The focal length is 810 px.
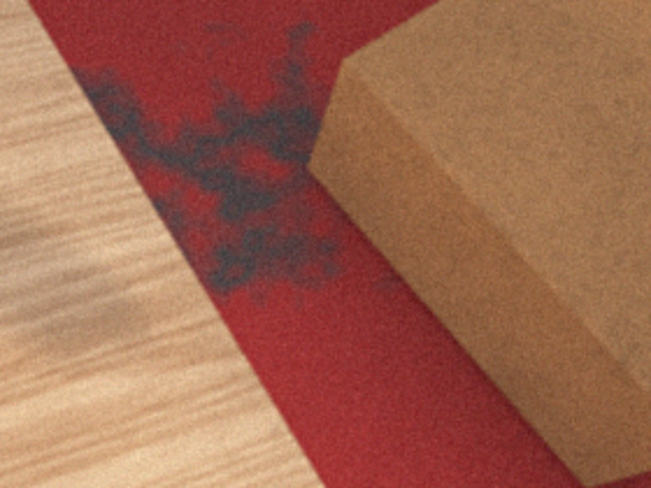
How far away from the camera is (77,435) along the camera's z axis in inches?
5.97

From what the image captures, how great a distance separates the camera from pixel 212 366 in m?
0.163

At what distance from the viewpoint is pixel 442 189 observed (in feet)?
0.488

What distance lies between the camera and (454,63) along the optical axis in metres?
0.155

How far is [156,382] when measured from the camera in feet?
0.522

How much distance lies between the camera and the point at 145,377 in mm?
159
